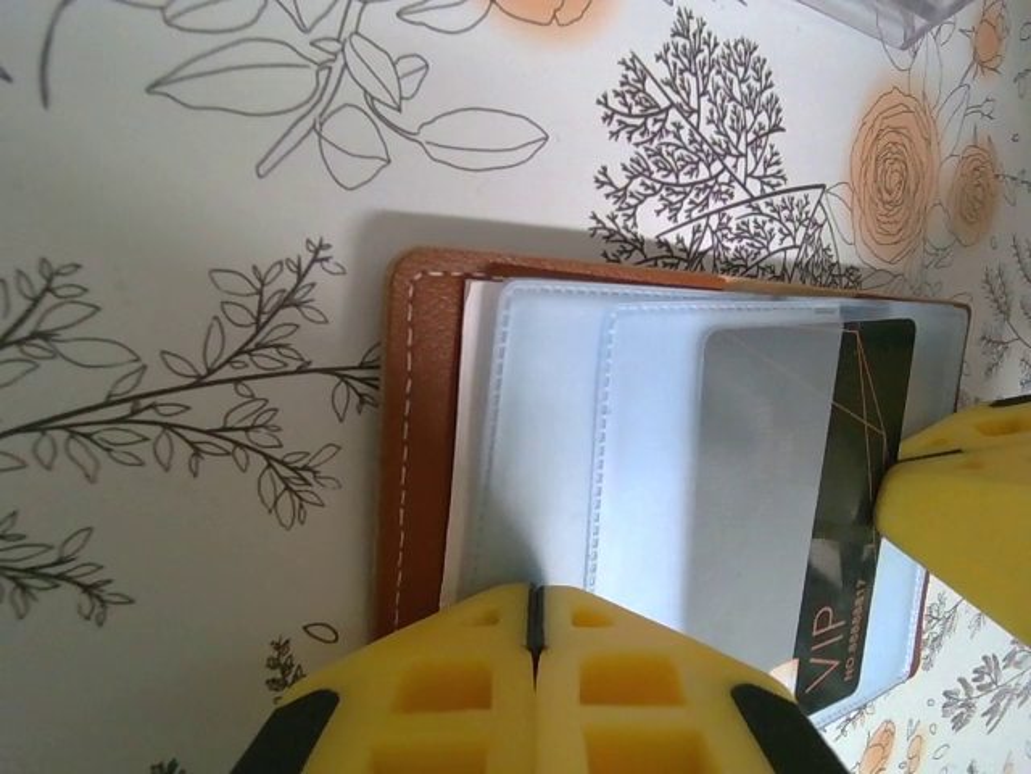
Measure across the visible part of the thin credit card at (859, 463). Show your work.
Physical span ≈ 8.6 cm
Opposite edges: (822, 709), (881, 321)
Span in the image = √((881 - 822)² + (709 - 321)²) = 392 px
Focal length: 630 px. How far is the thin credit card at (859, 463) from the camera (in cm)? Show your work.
Distance = focal length · physical span / span in the image = 630 · 8.6 / 392 = 13.8 cm
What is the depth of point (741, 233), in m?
0.118
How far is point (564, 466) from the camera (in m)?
0.090
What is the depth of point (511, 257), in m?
0.089
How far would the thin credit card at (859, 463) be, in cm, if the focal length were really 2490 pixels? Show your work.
Distance = focal length · physical span / span in the image = 2490 · 8.6 / 392 = 54.6 cm
